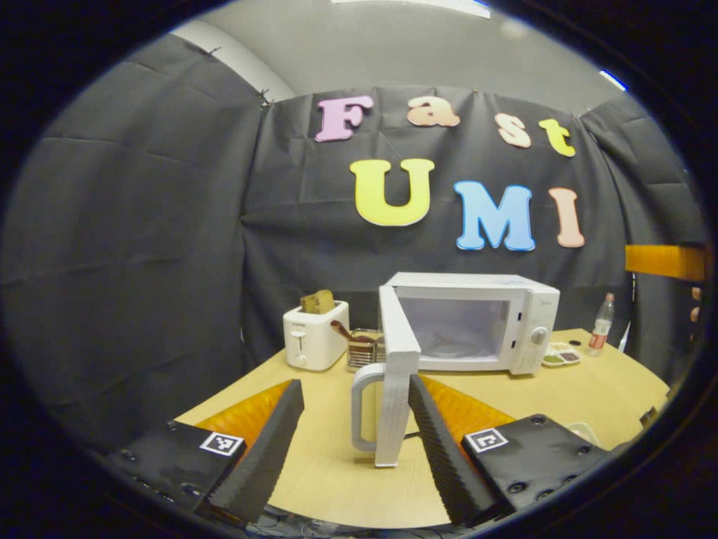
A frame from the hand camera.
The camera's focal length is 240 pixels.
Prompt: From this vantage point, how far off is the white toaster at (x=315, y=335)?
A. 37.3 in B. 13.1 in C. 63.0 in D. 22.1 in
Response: D.

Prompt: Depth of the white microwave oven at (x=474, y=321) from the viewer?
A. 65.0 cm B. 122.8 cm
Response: A.

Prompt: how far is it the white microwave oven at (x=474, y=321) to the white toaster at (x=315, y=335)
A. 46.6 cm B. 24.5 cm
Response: A.

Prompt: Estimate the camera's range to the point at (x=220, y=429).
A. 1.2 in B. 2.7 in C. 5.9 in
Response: B.

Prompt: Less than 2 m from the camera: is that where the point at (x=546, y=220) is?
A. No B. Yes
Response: B.

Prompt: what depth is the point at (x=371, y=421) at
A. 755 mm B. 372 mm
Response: B.

